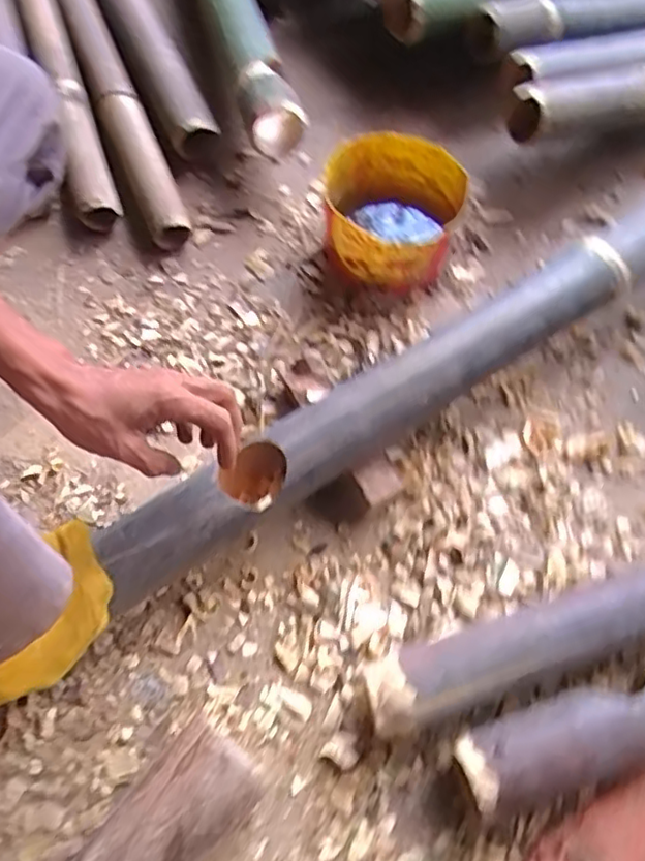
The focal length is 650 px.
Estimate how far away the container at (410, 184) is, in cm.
73.3
